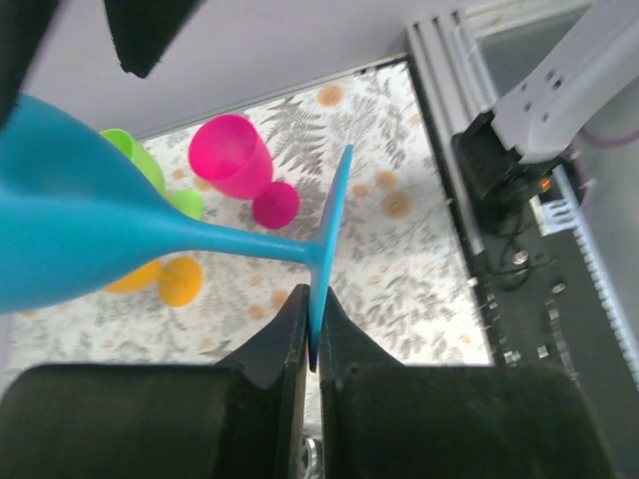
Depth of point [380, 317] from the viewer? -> about 49.0 centimetres
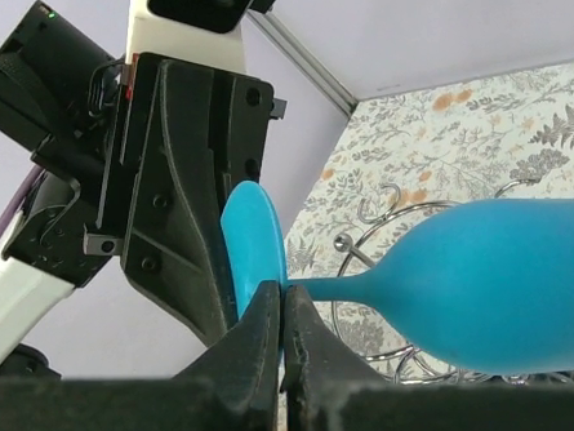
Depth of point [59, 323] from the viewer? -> about 82.9 centimetres
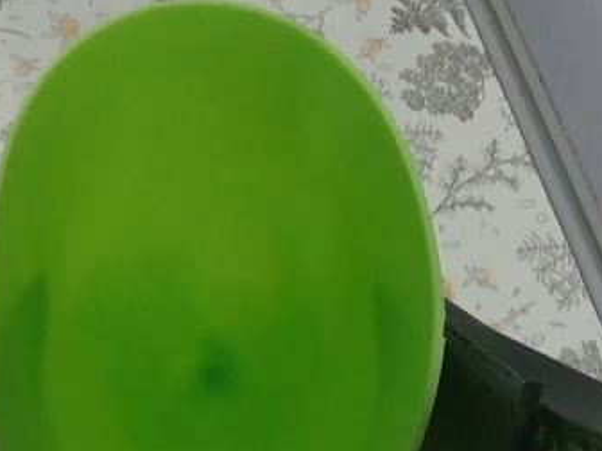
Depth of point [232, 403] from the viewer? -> about 14.3 centimetres
